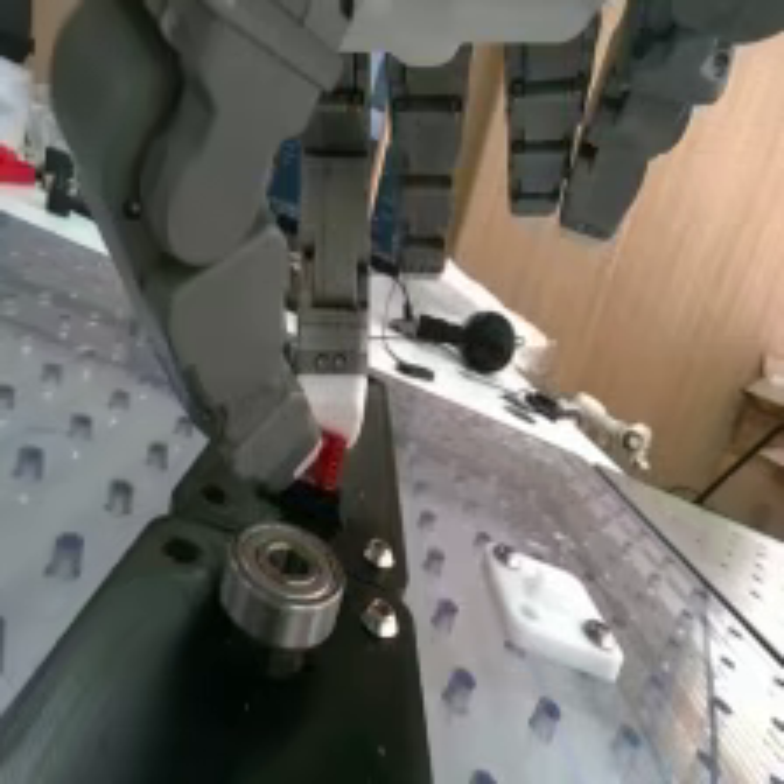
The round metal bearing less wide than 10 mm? no
